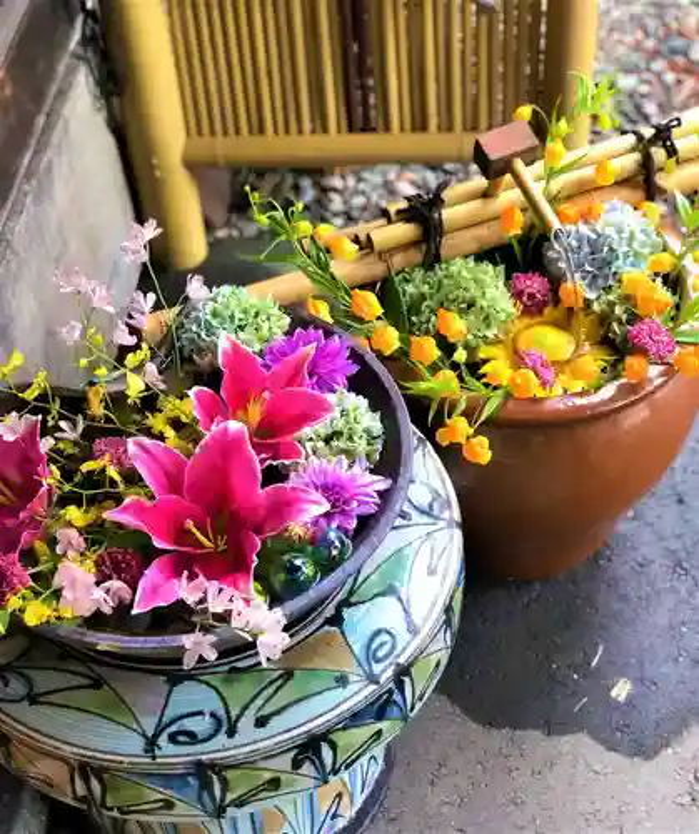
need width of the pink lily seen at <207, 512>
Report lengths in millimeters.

around 171 millimeters

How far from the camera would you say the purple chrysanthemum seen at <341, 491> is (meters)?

around 1.60 meters

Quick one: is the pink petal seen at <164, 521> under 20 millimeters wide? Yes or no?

no

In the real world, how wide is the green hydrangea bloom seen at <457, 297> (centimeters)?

around 12 centimeters

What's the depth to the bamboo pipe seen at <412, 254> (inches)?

around 78 inches

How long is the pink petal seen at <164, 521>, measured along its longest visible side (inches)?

around 3 inches

